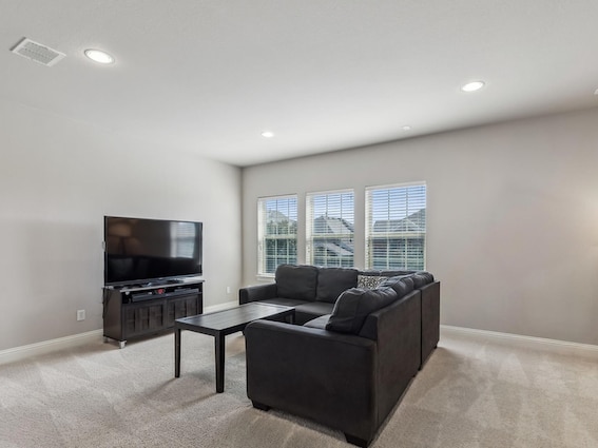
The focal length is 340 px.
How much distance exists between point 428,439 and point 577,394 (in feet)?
5.00

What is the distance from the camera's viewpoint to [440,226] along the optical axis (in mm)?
4537

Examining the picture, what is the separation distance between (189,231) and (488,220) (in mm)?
3987

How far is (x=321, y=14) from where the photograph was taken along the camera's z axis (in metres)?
2.12

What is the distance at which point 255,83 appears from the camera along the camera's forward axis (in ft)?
10.0

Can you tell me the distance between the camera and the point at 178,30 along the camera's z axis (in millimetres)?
2257

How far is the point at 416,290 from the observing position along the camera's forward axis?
311 centimetres

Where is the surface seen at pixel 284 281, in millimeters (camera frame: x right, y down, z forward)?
(-209, 811, 4713)

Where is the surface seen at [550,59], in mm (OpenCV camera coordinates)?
(1976, -1296, 2681)

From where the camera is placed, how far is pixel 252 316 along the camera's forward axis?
324cm

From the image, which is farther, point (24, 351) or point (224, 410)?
point (24, 351)

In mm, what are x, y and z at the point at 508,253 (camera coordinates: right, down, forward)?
(2518, 355, 4080)

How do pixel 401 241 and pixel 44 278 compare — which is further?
pixel 401 241

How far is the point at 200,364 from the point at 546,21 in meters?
3.90

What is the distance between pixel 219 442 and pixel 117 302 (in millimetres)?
2495

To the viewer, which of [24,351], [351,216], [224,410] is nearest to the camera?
[224,410]

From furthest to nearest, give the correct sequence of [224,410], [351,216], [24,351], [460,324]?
[351,216] → [460,324] → [24,351] → [224,410]

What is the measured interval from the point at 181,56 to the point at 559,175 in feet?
13.5

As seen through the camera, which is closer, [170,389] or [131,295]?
[170,389]

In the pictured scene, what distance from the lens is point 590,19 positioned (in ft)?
7.17

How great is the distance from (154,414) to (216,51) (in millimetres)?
2673

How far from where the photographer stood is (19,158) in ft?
11.6

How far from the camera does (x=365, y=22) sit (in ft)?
7.23
